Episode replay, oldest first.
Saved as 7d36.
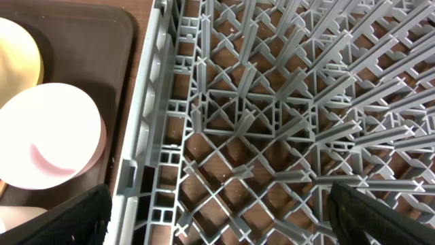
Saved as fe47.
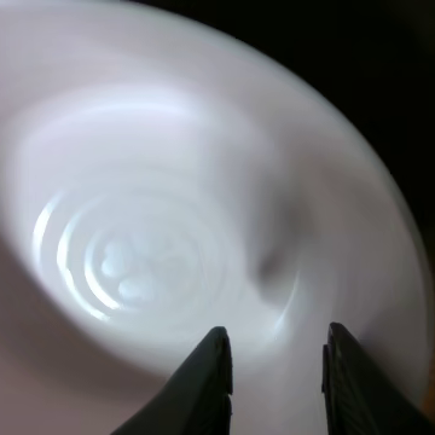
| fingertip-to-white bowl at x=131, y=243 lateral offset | Left by 4.4cm. |
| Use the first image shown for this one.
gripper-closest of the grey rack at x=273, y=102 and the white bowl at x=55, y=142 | The grey rack. |
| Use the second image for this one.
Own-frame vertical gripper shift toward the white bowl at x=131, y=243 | Up. |
